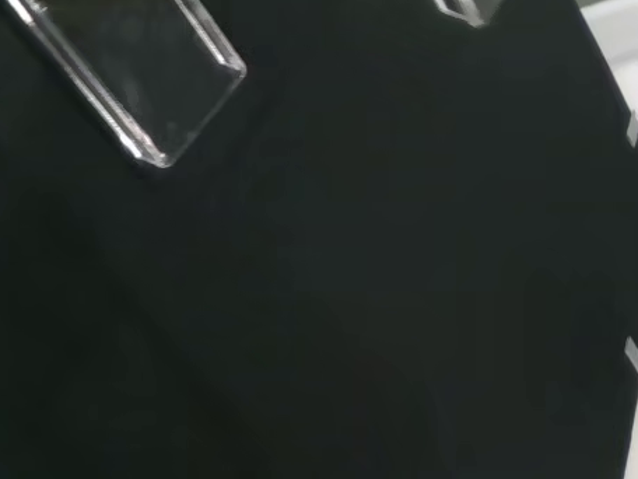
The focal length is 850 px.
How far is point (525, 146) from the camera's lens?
769mm

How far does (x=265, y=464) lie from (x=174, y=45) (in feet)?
0.755

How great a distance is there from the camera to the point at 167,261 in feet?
1.406

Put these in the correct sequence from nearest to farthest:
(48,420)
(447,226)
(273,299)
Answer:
1. (48,420)
2. (273,299)
3. (447,226)

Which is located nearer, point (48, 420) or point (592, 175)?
point (48, 420)

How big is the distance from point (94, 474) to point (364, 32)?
36.5 centimetres

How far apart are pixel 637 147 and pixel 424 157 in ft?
1.456

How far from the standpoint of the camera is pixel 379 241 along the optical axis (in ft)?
1.878

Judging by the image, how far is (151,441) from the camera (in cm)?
39.9

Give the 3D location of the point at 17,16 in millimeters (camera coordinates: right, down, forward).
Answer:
(-137, -102, 390)

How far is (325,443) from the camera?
1.611 feet

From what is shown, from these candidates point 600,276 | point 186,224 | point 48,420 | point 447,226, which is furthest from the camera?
point 600,276

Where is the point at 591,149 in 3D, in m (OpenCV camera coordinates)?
(0.272, -0.090, 0.879)

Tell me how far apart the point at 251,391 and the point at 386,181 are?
20.3 centimetres

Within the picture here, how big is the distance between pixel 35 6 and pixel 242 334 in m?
0.193

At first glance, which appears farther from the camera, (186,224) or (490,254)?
(490,254)

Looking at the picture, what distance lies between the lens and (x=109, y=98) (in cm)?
42.1

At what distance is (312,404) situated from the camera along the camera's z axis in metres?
0.490

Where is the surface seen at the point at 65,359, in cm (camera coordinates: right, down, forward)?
(-11.2, 5.3, 37.2)

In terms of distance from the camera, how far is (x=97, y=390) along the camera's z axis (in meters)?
0.382

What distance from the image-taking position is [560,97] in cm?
84.7
